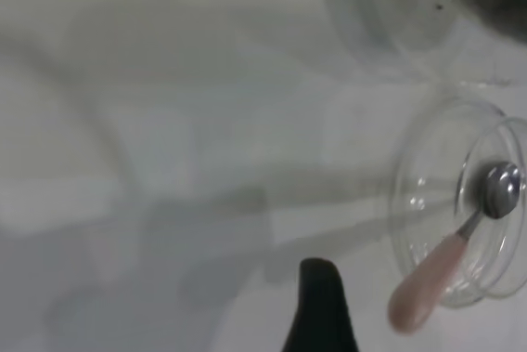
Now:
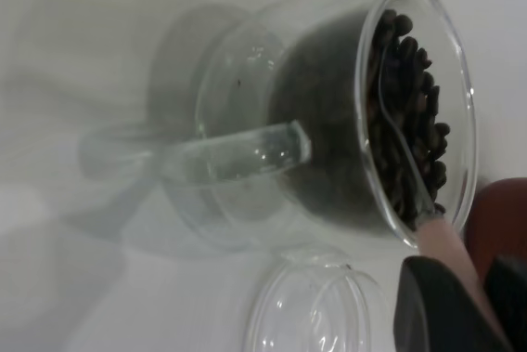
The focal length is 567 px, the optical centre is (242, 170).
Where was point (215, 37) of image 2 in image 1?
out of view
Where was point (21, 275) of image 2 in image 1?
[194, 74]
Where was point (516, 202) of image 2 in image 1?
out of view
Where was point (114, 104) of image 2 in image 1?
out of view
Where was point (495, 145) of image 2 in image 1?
out of view
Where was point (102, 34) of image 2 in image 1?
out of view
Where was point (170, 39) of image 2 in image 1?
out of view
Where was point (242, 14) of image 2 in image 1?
out of view
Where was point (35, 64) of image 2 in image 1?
out of view
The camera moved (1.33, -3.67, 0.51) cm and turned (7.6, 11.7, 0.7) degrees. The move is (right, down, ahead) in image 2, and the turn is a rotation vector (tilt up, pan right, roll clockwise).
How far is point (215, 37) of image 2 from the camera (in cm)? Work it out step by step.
In image 1: out of view, so can't triangulate
Estimated depth ≈ 23.3 cm
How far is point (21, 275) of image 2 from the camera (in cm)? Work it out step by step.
In image 1: (194, 74)
Lens distortion: small
Corrected for the turn = (194, 74) rotated by (-7.6, -11.7, -0.7) degrees = (74, 149)
Shift in y = 149 - 275 = -126 px
Pixels from centre = 149 - 170 = -21 px
Depth = (focal length · move down - pixels from centre · move ahead) / shift = (567 · (-3.67) - (-21) · 0.51) / (-126) = (-2080.89 - (-10.71)) / (-126) = -2070.18 / (-126) = 16.4 cm
